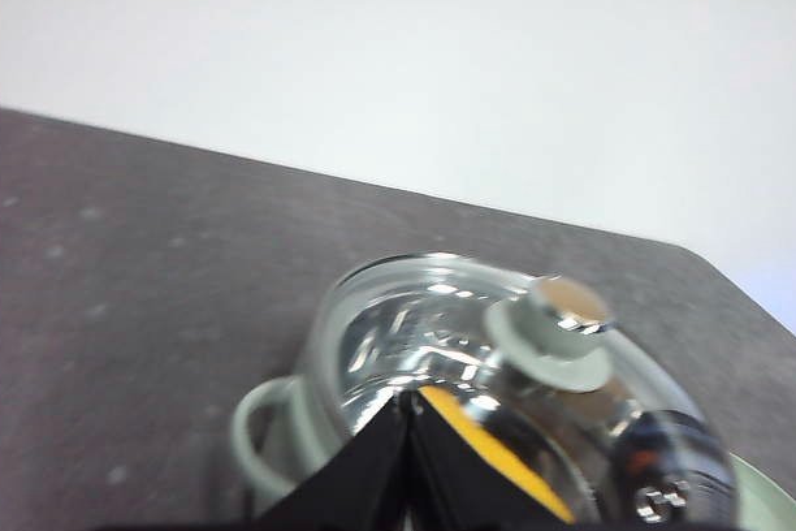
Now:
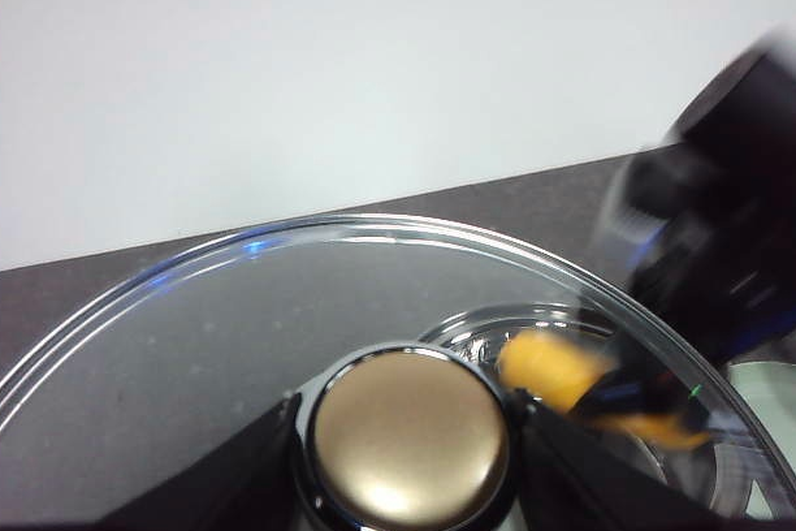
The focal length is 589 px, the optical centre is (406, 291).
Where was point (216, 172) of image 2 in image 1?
[162, 63]
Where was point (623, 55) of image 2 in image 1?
[603, 126]
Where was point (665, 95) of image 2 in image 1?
[623, 182]
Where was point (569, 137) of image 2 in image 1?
[529, 186]
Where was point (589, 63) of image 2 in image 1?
[573, 120]
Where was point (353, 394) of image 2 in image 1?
moved
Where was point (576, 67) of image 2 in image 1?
[561, 118]
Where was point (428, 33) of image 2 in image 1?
[441, 17]
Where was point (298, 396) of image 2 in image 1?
moved
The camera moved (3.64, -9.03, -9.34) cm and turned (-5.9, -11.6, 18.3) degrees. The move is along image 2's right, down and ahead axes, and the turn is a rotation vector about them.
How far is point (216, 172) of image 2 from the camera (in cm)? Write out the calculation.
In image 1: (162, 63)
Lens distortion: small
With the camera's turn undone = (162, 63) rotated by (5.9, 11.6, -18.3) degrees = (219, 79)
Parallax in y = 79 - 172 = -93 px
Pixels from centre = 79 - 291 = -212 px
Depth = (focal length × move down - pixels from centre × move ahead) / parallax = (589 × (-9.03) - (-212) × (-9.34)) / (-93) = (-5318.67 - 1980.08) / (-93) = -7298.75 / (-93) = 78.5 cm
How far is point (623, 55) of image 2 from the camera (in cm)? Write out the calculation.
In image 1: (603, 126)
Lens distortion: small
With the camera's turn undone = (603, 126) rotated by (5.9, 11.6, -18.3) degrees = (674, -41)
Parallax in y = -41 - 55 = -96 px
Pixels from centre = -41 - 291 = -332 px
Depth = (focal length × move down - pixels from centre × move ahead) / parallax = (589 × (-9.03) - (-332) × (-9.34)) / (-96) = (-5318.67 - 3100.88) / (-96) = -8419.55 / (-96) = 87.7 cm
